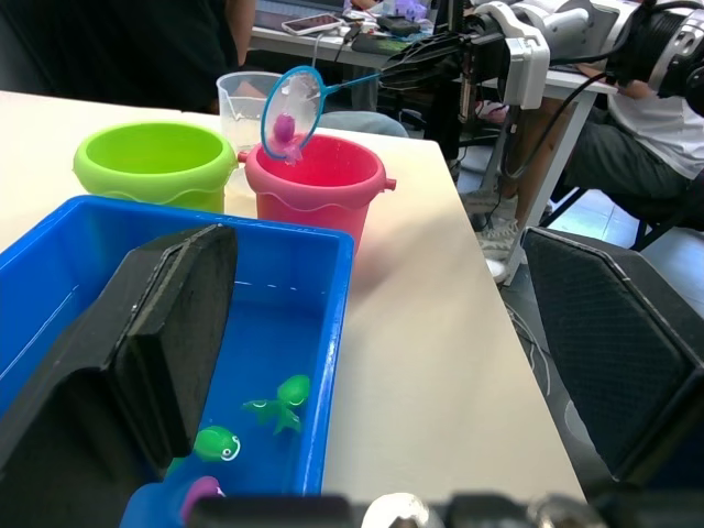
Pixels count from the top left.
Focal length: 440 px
Estimate how far from the lens pixel (317, 435) is.

Around 17.8 cm

What distance is pixel (328, 395) from the camera at?

Around 19.5 cm

camera to pixel (193, 299) distance pls

Around 6.9 cm

Next, the distance between pixel (193, 299) and pixel (187, 480).

Around 17.4 cm

